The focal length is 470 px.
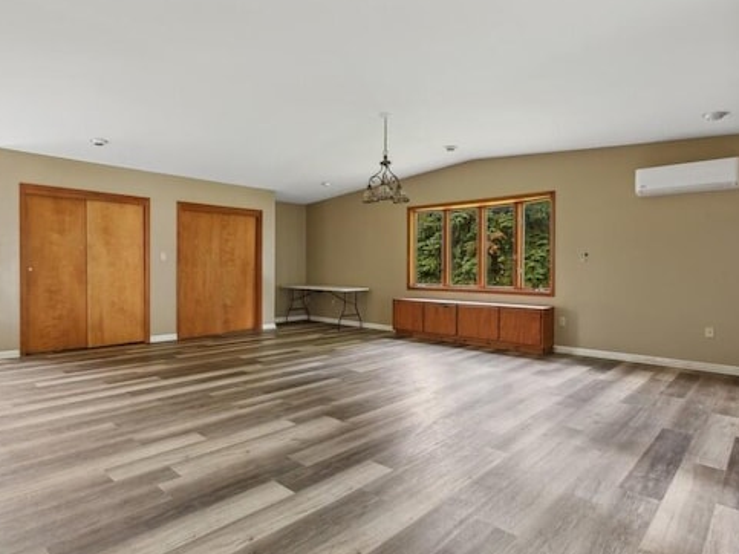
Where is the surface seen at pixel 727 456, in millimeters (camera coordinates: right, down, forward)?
(2110, 1068, 2943)

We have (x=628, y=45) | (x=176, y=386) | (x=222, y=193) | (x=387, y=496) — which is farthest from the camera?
(x=222, y=193)

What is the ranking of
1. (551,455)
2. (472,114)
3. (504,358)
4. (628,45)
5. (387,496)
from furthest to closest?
(504,358) > (472,114) > (628,45) > (551,455) > (387,496)

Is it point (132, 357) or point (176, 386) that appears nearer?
point (176, 386)

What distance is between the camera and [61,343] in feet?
18.6

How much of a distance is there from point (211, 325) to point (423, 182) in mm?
4141

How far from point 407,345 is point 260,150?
3319mm

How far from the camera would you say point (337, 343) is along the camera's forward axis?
663 cm

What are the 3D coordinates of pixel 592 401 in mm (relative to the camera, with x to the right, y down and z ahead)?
(1834, 1035, 4019)

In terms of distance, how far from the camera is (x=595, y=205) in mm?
6068

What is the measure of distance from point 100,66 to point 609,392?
16.4 ft

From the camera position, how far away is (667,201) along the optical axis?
559cm

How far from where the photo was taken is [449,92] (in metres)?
4.22

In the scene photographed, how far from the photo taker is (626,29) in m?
3.17

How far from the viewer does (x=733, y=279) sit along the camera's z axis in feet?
17.3

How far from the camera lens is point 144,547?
1748 mm

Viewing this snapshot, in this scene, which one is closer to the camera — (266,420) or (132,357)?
(266,420)

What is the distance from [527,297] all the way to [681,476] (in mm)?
4139

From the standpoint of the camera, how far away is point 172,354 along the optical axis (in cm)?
562

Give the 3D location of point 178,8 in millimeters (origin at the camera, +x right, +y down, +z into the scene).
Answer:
(-1135, -1586, 2671)

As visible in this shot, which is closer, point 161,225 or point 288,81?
point 288,81

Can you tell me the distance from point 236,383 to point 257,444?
1.53 metres

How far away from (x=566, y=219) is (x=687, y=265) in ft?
4.62
